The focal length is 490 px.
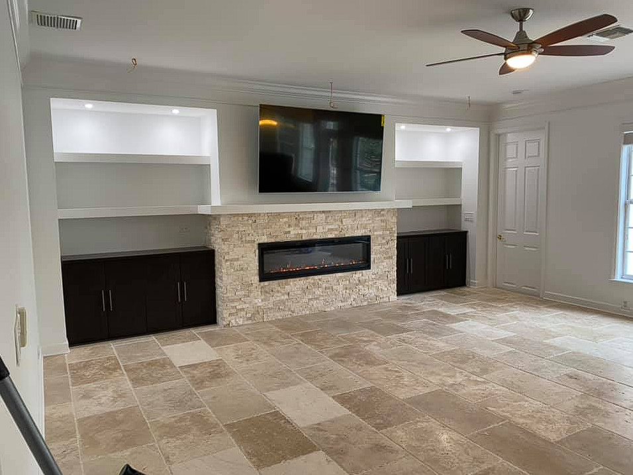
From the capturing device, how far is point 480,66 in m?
4.96

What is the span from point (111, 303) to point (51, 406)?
1650 millimetres

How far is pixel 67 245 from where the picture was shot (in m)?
5.38

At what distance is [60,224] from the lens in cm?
534

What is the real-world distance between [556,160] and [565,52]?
3.45m

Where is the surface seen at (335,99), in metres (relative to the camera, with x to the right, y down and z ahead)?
(0.25, -1.79, 6.32)

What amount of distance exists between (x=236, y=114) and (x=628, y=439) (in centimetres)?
480

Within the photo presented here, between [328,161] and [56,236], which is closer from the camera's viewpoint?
[56,236]

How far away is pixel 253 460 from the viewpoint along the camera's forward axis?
2.91 metres

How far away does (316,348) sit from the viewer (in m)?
4.89

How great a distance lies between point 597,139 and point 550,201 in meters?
1.00

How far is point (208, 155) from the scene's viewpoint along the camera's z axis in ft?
19.5

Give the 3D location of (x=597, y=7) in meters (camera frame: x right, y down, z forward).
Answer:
(1.97, -1.61, 3.40)

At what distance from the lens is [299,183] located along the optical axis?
6.06 meters

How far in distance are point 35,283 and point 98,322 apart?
0.81 metres

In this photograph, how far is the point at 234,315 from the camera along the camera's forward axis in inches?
226

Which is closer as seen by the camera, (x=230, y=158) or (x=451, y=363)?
(x=451, y=363)

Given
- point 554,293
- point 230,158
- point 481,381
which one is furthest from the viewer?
point 554,293

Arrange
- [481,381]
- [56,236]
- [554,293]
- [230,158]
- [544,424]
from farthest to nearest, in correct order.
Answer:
1. [554,293]
2. [230,158]
3. [56,236]
4. [481,381]
5. [544,424]

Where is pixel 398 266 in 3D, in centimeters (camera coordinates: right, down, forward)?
(122, 43, 716)

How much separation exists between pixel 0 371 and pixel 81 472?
255cm

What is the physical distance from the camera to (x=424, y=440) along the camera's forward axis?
3102 mm

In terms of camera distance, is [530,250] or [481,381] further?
[530,250]
